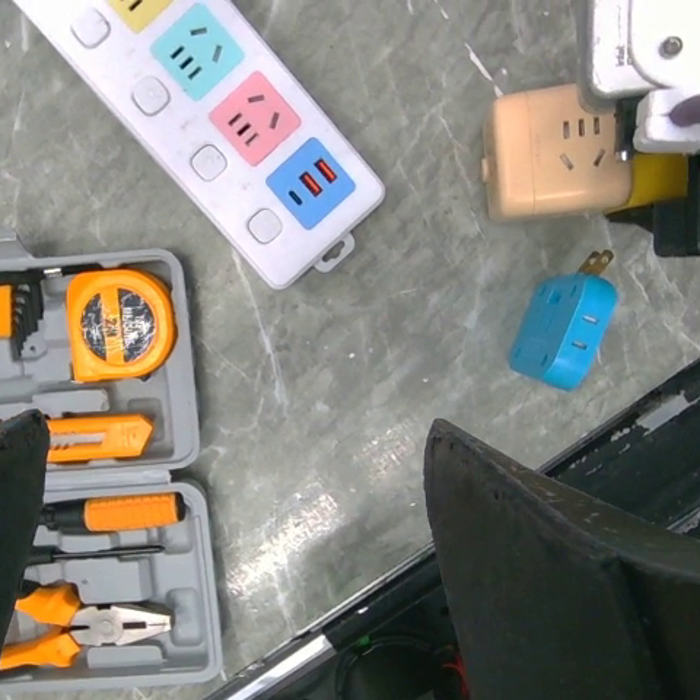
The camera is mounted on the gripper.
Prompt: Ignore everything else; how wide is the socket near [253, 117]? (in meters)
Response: 0.034

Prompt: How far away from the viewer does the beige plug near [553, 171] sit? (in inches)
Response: 11.3

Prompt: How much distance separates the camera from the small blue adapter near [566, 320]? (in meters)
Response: 0.295

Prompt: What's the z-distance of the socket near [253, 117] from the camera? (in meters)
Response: 0.311

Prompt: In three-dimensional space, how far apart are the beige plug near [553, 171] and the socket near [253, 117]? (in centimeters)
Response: 14.4

